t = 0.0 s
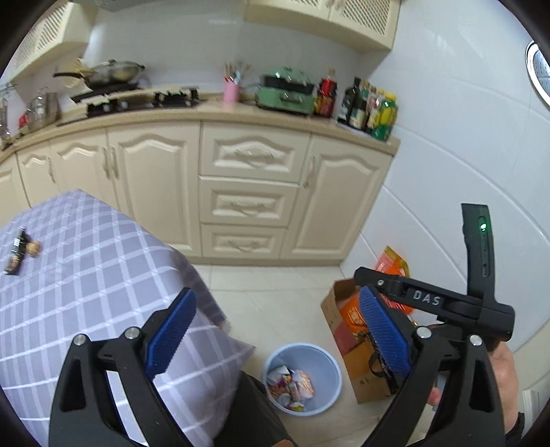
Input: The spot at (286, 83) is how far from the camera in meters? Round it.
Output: Approximately 0.68 m
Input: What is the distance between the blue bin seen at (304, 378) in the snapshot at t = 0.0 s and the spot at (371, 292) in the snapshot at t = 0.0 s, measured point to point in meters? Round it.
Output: Approximately 0.77 m
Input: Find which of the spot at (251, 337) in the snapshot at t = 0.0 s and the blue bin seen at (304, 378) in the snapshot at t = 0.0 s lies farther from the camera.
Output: The spot at (251, 337) in the snapshot at t = 0.0 s
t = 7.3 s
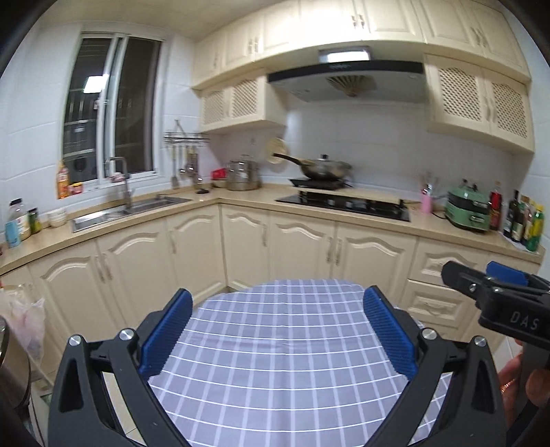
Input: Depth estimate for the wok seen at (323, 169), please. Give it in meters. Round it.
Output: Approximately 1.19 m
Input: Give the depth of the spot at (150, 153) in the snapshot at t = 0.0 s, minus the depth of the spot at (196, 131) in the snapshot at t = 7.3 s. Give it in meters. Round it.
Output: -1.05 m
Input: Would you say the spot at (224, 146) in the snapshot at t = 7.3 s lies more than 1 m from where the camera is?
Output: Yes
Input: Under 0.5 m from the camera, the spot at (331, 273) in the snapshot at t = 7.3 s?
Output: No
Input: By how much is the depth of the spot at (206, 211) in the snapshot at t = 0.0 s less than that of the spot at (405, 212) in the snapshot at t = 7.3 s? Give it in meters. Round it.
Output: 0.17 m
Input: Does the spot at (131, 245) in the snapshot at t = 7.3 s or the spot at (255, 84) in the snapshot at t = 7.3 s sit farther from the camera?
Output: The spot at (255, 84) in the snapshot at t = 7.3 s
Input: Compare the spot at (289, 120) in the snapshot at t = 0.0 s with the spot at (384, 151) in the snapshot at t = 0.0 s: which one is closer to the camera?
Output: The spot at (289, 120) in the snapshot at t = 0.0 s
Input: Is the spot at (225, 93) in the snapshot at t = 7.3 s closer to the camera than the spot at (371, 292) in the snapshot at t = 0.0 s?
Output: No
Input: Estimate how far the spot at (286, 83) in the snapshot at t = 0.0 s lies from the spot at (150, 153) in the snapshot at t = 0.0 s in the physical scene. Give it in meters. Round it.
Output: Approximately 0.58 m
